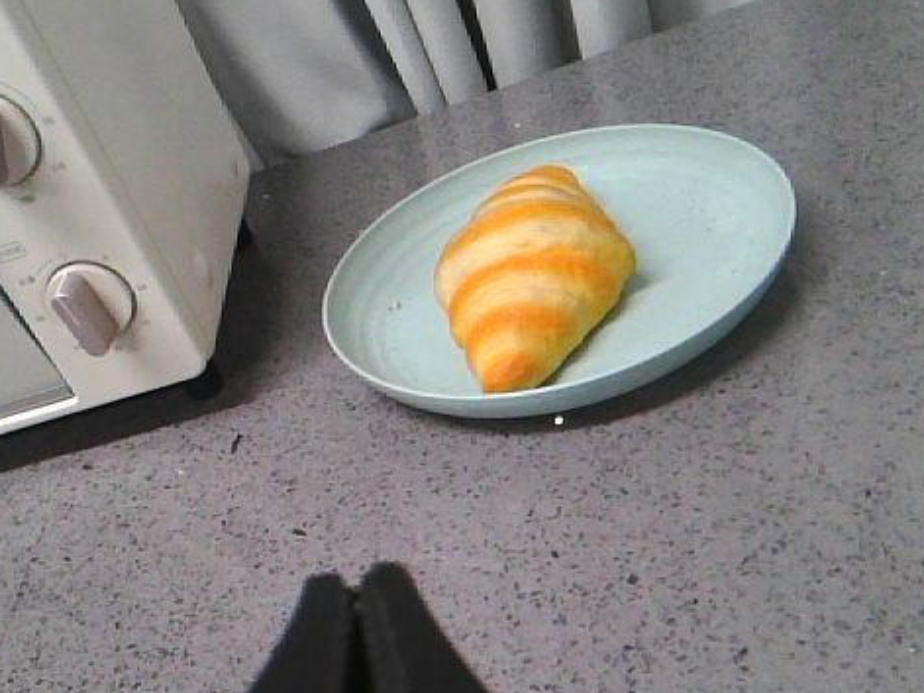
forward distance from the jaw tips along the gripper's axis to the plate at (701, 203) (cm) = 33
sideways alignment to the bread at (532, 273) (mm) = right 69
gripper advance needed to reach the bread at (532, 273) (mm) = 265
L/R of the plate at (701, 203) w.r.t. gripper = right
